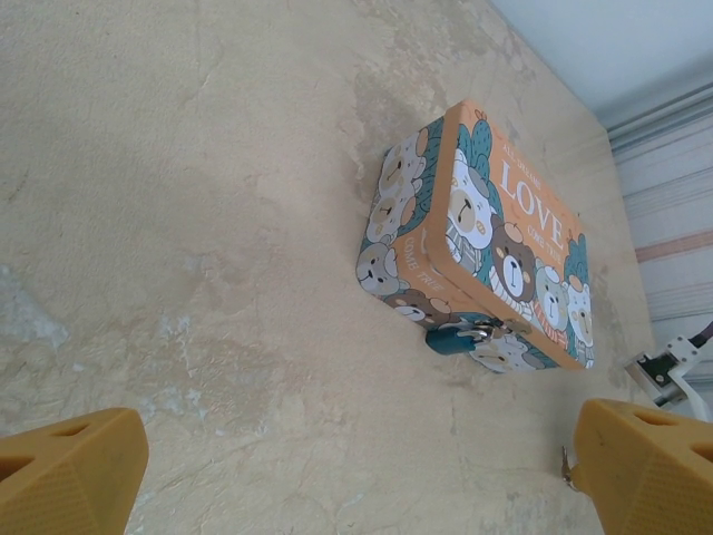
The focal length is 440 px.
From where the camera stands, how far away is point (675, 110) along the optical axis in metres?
0.773

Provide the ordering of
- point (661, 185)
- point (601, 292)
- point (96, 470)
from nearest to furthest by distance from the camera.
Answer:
point (96, 470)
point (601, 292)
point (661, 185)

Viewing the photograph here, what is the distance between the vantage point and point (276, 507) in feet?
0.665

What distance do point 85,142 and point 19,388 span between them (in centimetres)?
10.4

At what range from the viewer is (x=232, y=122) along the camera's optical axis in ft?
0.799

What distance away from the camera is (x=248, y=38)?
0.269 m

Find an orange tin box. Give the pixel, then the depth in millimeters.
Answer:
(491, 240), 254 millimeters

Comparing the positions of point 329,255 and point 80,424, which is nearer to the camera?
point 80,424

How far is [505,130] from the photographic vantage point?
1.615 ft

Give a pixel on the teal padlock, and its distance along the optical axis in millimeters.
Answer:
[460,334], 288 millimeters

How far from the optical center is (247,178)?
0.789 ft

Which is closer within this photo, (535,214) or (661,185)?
(535,214)

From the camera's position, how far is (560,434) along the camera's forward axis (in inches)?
15.61

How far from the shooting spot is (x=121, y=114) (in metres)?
0.203

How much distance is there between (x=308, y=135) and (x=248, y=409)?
171 millimetres

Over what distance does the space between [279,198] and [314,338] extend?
0.082 metres

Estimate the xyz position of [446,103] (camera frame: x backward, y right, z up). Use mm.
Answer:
(-416, 90, 155)

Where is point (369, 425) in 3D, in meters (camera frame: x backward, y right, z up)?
(-0.252, 0.010, -0.093)

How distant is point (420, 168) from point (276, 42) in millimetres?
126
